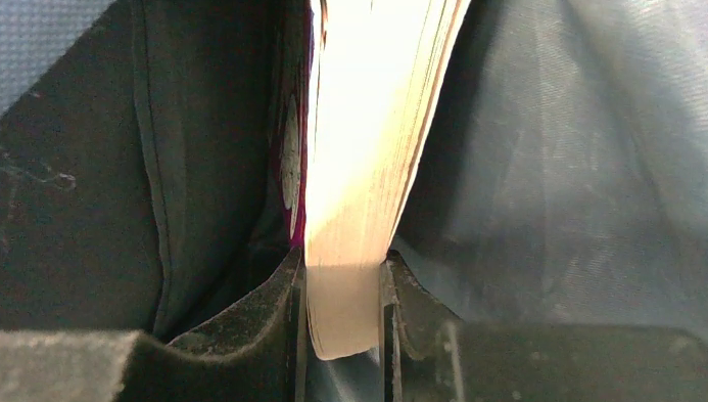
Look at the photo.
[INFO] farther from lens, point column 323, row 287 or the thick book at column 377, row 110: Point column 323, row 287
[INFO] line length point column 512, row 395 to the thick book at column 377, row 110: 3.3 inches
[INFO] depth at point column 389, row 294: 4.0 inches
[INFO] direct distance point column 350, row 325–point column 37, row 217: 4.6 inches
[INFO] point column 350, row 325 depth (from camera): 5.5 inches
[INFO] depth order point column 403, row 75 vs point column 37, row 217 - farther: Point column 37, row 217
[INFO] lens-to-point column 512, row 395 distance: 1.2 inches
